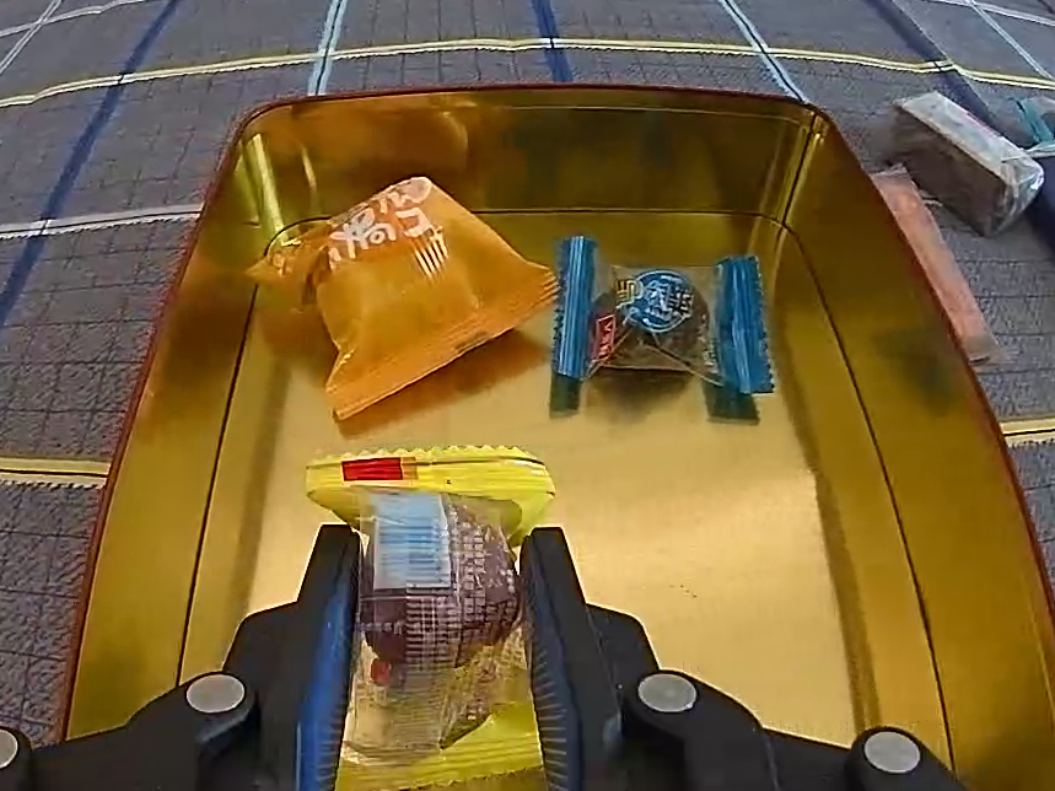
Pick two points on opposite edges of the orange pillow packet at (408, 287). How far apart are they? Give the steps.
Physical size ≈ 4.8 cm
Edges: (361, 201), (450, 364)
Size in the image = √((450 - 361)² + (364 - 201)²) = 186 px
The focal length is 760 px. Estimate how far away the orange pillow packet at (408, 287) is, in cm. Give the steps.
Distance from the camera = focal length · physical size / size in the image = 760 · 4.8 / 186 = 19.6 cm
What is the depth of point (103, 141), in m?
0.299
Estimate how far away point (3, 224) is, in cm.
26.8
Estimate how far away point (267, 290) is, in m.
0.208
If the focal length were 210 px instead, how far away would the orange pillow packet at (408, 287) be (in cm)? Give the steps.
Distance from the camera = focal length · physical size / size in the image = 210 · 4.8 / 186 = 5.4 cm
